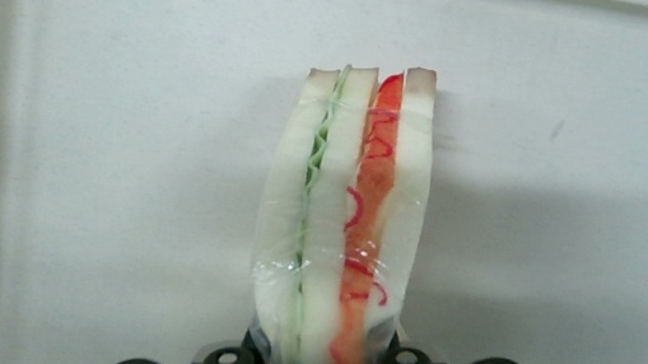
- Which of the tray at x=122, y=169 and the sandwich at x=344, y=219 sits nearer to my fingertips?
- the sandwich
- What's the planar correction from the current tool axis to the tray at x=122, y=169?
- left by 3.7 inches, up by 1.6 inches
